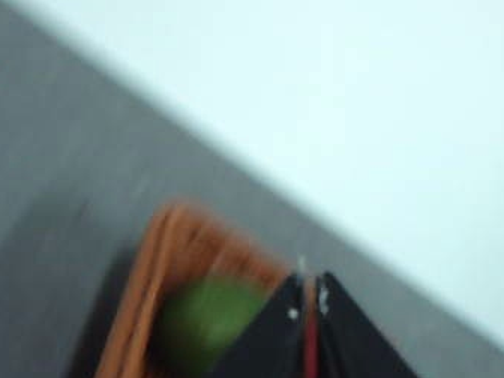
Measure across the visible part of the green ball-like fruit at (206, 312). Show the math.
Physical span: about 5.9 cm
Endpoints: (163, 362), (238, 277)
Span in pixels = sqrt((238 - 163)^2 + (362 - 277)^2) = 113 px
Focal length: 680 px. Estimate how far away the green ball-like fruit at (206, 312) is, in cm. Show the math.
Distance from the camera = focal length * physical span / span in pixels = 680 * 5.9 / 113 = 35.5 cm
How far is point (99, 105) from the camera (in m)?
0.61
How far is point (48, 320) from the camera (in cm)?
34.6
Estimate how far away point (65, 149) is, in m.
0.49
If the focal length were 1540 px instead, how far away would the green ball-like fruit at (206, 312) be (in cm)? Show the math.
Distance from the camera = focal length * physical span / span in pixels = 1540 * 5.9 / 113 = 80.4 cm
